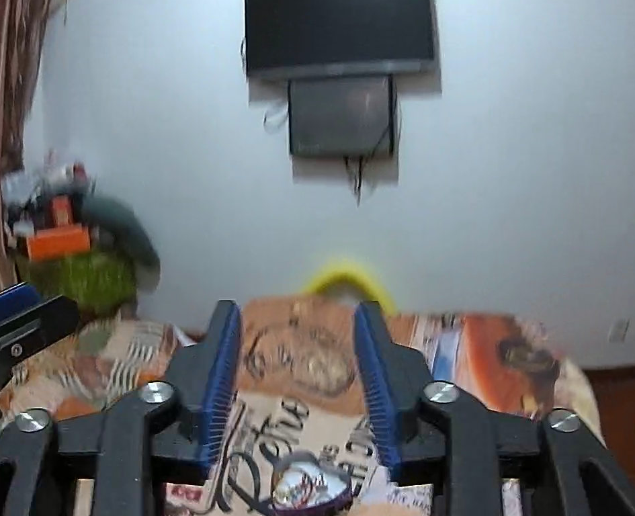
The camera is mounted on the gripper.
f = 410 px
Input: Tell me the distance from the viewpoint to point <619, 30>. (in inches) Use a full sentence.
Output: The camera sees point <619, 30> at a depth of 44.2 inches.
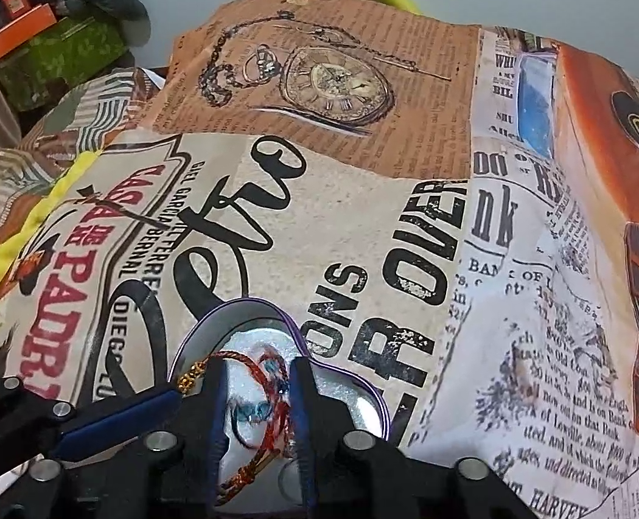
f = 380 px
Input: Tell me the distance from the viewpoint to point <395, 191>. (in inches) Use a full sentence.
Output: The camera sees point <395, 191> at a depth of 10.9 inches.
